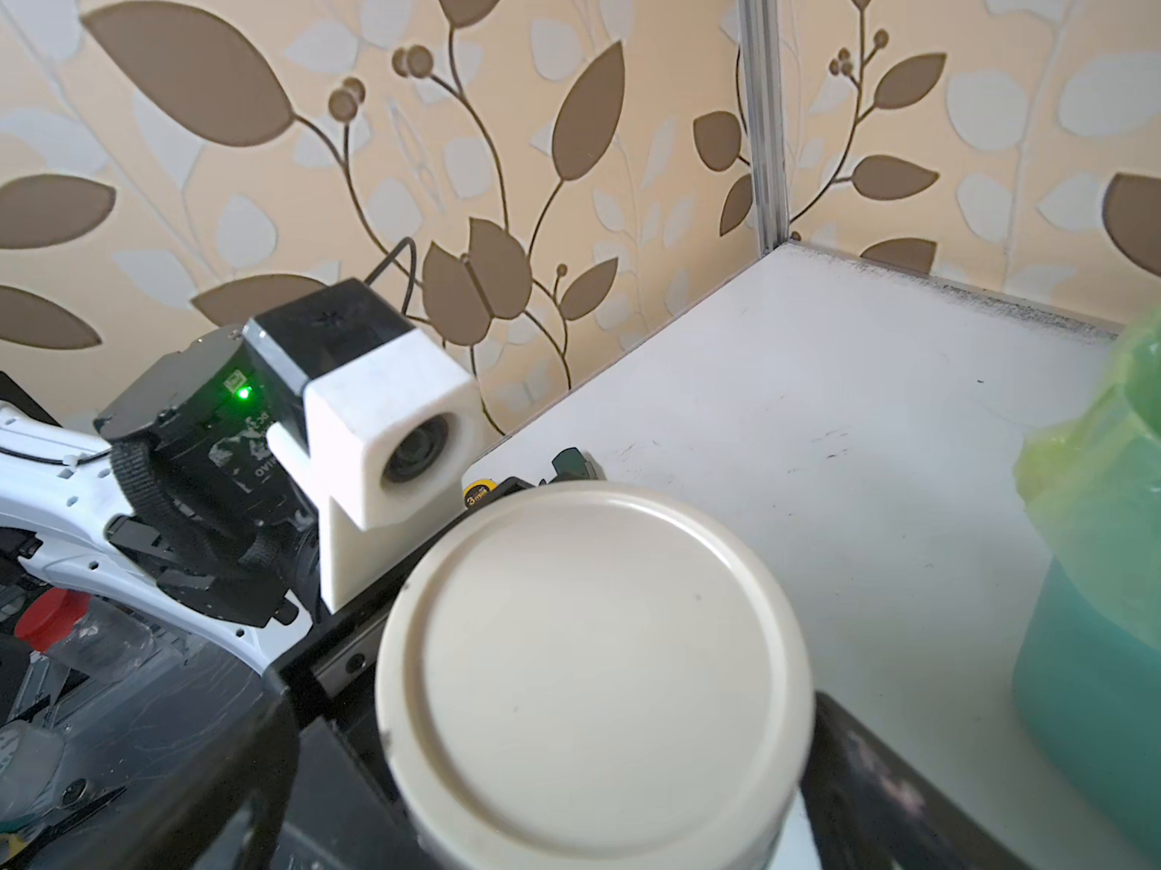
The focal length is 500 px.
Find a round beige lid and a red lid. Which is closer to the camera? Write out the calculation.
Round beige lid: at (596, 687), depth ≈ 10.2 cm
Red lid: at (49, 619), depth ≈ 62.1 cm
Depths: 10.2 < 62.1
Closer: round beige lid
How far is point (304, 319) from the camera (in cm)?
11.8
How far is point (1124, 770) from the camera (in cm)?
26.0
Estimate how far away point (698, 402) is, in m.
0.62
